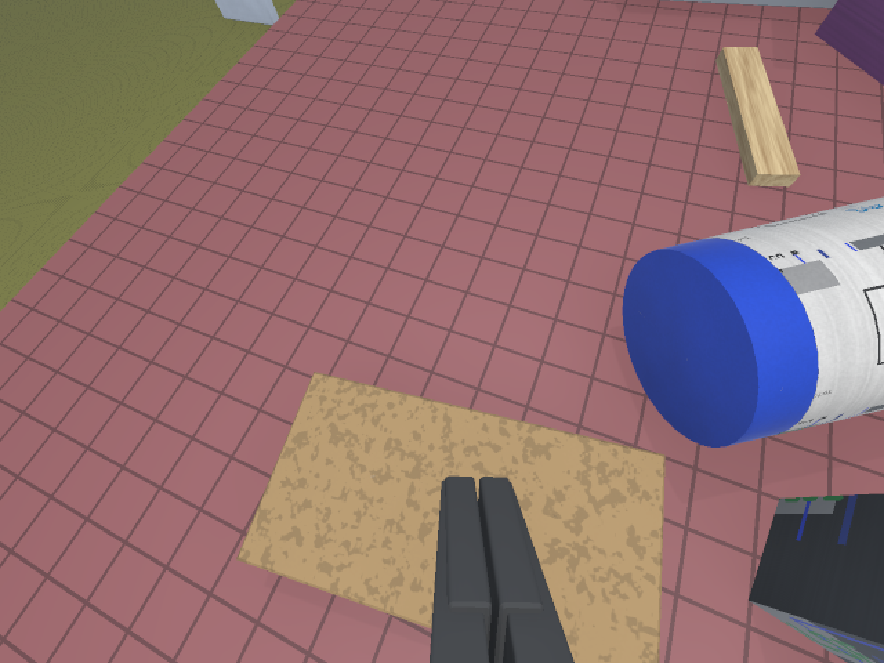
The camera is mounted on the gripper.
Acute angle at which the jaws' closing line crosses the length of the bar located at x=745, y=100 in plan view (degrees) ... 83 deg
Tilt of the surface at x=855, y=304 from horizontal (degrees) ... 16 deg
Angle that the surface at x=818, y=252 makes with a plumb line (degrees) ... 77 deg
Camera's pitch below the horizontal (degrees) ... 64 deg
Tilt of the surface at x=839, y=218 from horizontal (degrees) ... 36 deg
